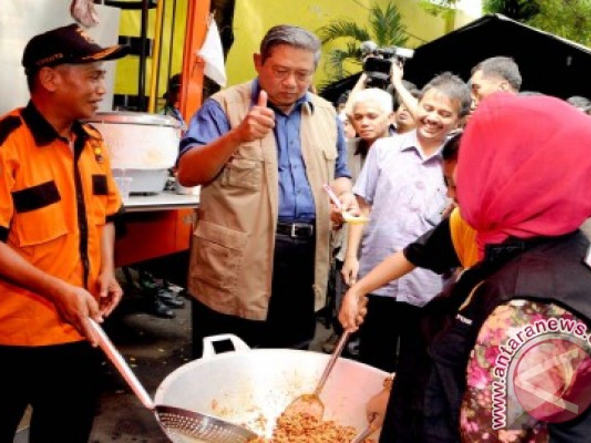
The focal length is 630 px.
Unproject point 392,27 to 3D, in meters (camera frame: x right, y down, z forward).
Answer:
(1.91, -3.81, 12.40)

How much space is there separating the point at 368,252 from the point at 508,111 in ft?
6.32

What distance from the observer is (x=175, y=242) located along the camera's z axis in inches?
149

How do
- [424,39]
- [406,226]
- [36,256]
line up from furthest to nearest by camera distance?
[424,39] → [406,226] → [36,256]

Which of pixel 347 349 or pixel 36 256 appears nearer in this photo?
pixel 36 256

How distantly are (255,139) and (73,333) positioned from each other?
0.90 m

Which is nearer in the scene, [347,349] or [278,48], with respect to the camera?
[278,48]

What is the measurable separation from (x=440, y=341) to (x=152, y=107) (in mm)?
2961

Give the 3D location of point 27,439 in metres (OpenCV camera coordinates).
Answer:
(-1.16, 0.94, 2.71)

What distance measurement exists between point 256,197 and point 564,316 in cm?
143

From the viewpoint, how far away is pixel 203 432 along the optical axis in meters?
1.73

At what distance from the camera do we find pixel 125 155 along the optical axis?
3.22m

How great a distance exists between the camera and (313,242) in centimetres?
254

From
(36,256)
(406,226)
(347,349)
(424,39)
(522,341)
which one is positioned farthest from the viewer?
(424,39)

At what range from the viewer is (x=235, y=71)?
33.0 ft

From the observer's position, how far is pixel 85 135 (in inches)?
86.4

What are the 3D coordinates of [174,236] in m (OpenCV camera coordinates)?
(-0.72, 0.09, 3.77)

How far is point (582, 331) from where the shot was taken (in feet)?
3.76

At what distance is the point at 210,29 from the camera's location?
13.4ft

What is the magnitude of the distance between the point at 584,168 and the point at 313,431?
1.29 meters

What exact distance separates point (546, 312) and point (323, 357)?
3.68ft

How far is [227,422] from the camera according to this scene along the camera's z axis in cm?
179
